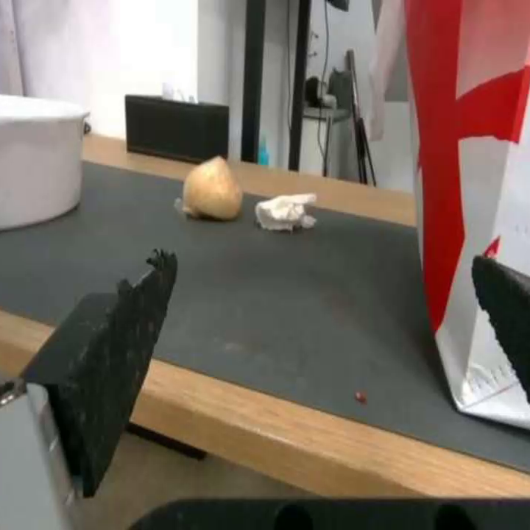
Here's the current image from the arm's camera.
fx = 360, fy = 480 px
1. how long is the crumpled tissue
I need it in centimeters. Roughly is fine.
~7 centimeters
